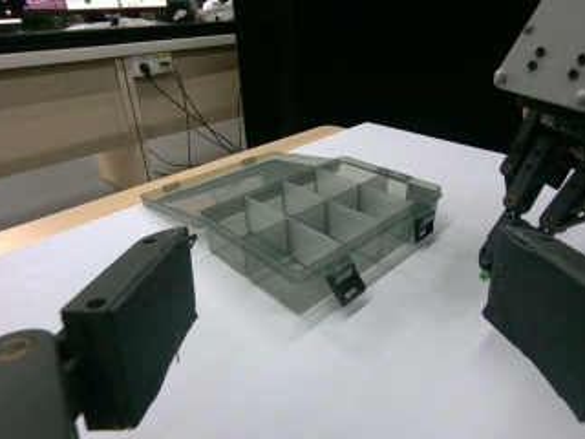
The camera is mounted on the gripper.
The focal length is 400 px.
Operator: What's the camera's distance to pixel (86, 117) (centimeters)? Just the number.
Robot: 110.3
Operator: Looking at this photo, what's the depth of pixel (565, 143) (centimeters)? Just the number.
Robot: 22.7
Operator: Which one is closer up, pixel (59, 105) or pixel (306, 392)?
Robot: pixel (306, 392)
Operator: Estimate the distance from the camera to pixel (269, 269). I need it in centimeters. Just the number.
Robot: 28.7
